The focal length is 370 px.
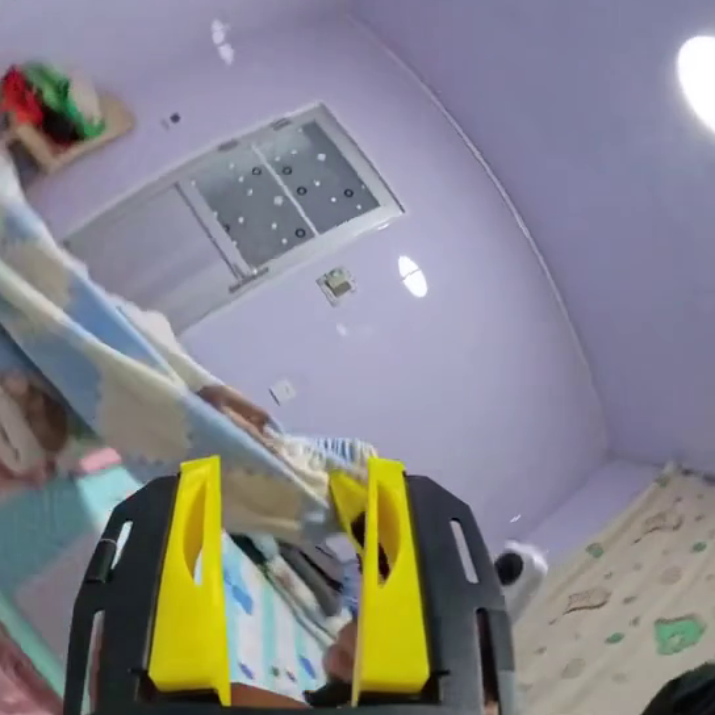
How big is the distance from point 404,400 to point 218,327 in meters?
1.40

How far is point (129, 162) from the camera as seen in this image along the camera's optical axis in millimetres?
2348

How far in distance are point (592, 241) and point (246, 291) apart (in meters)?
2.58

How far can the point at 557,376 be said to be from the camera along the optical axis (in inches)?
120.26

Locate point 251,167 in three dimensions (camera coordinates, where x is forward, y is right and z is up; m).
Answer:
(2.561, -0.718, 1.451)

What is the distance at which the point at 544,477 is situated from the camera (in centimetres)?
298.7

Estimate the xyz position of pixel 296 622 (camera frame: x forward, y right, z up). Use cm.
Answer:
(102.8, -19.1, -90.0)

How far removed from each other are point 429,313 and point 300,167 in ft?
4.71

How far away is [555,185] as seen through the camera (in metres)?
2.59

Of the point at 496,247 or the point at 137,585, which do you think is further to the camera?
the point at 496,247

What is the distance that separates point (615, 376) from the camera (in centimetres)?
286.7

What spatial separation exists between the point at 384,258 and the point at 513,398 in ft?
4.89

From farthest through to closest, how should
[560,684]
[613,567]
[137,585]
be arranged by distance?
[613,567] > [560,684] > [137,585]

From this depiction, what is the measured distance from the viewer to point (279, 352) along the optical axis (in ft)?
8.21

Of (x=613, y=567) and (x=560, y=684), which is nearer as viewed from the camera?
(x=560, y=684)

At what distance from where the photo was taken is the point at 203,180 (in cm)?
248.0

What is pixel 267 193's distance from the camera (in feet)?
8.44

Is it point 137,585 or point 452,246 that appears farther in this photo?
point 452,246

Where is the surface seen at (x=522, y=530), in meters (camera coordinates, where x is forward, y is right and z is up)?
(2.911, 1.542, -1.444)

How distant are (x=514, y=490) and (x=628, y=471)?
1.19 m

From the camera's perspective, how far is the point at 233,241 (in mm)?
2501

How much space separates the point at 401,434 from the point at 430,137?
247.7cm

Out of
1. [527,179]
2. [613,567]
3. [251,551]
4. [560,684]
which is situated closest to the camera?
[251,551]
